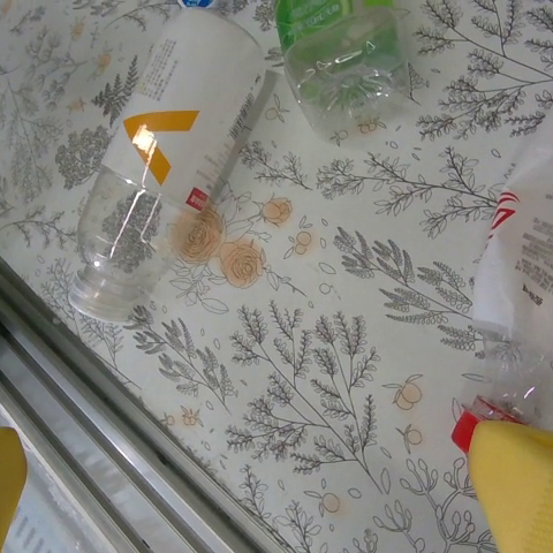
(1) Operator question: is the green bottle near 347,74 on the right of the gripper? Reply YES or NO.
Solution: YES
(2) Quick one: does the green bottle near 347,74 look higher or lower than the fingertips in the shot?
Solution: higher
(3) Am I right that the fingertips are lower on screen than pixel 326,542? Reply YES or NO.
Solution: NO
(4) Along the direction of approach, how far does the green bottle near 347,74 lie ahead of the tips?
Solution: 16.3cm
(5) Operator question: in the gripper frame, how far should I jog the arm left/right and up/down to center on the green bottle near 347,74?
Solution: right: 5.0cm / up: 6.9cm
